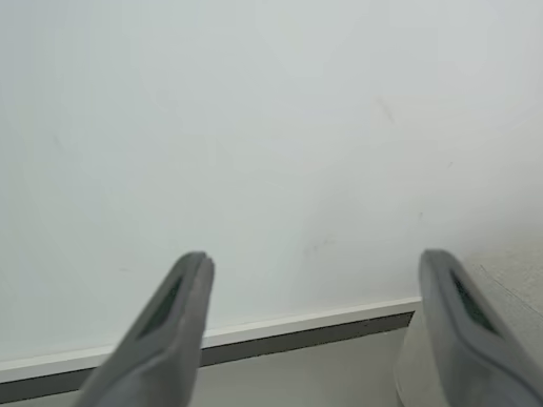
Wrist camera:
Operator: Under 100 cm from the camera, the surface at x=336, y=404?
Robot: Yes
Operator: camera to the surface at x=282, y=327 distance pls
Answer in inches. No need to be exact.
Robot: The camera is 33 in from the surface at x=282, y=327.
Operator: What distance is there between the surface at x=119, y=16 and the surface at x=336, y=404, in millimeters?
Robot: Around 618 mm.
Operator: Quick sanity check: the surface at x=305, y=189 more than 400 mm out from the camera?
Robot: Yes
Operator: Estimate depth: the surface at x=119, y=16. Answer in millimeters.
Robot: 551 mm or so.
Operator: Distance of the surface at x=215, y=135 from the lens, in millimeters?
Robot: Its depth is about 654 mm.
